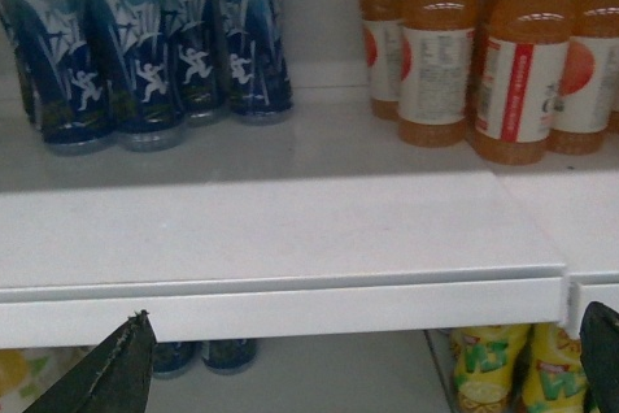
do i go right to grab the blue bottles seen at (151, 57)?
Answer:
No.
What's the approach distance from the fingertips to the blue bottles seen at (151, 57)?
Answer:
Looks like 39.3 centimeters.
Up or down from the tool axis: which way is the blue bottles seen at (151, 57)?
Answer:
Move down.
